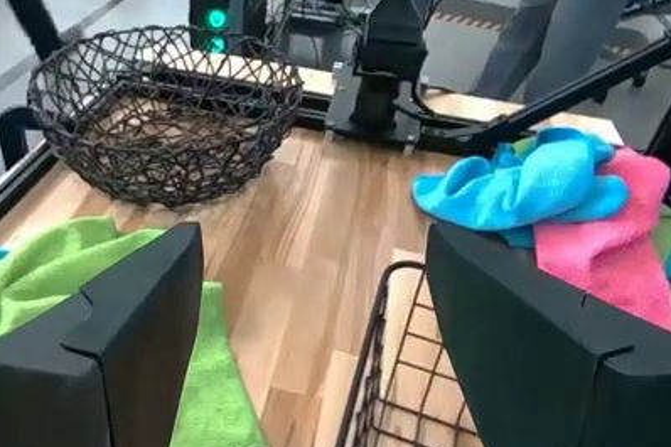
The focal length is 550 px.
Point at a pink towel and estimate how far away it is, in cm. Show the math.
Position in the image: (599, 253)
Opposite edges: (537, 245), (651, 240)
Size in pixels = √((651 − 537)² + (245 − 240)²) = 114 px
True size ≈ 11.6 cm
Depth = focal length × true size / size in pixels = 550 × 11.6 / 114 = 56.0 cm
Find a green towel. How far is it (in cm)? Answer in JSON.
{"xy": [26, 280], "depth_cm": 42.4}
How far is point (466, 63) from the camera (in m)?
2.883
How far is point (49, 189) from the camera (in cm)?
62.3
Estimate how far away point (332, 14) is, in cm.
268.7
